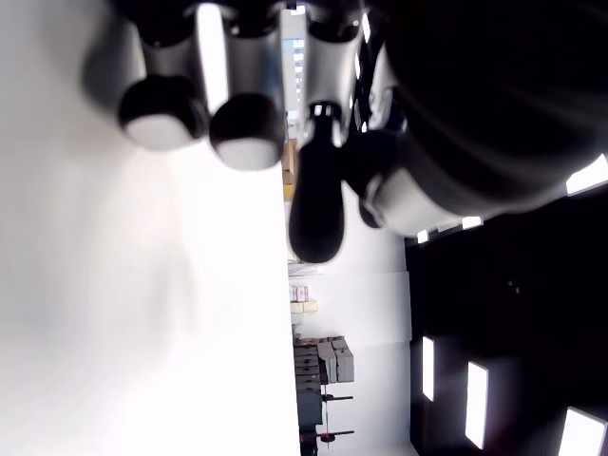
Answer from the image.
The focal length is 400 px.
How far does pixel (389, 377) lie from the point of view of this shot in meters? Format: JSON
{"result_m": 3.50}
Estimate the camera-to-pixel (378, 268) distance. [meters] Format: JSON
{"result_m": 3.64}
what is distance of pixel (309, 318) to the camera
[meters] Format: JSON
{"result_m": 3.53}
